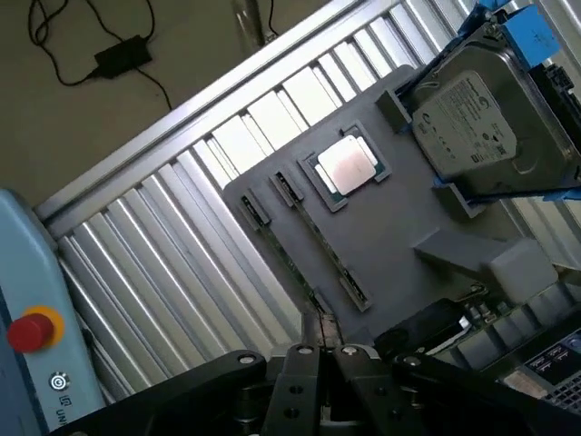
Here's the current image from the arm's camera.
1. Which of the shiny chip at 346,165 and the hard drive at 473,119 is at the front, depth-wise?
hard drive
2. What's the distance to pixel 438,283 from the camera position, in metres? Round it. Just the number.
0.33
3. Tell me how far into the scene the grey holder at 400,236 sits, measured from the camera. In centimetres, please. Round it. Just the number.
33
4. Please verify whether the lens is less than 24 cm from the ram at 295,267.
nope
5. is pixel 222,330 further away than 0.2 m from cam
yep
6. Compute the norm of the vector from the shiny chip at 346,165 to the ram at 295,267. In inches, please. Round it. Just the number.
4
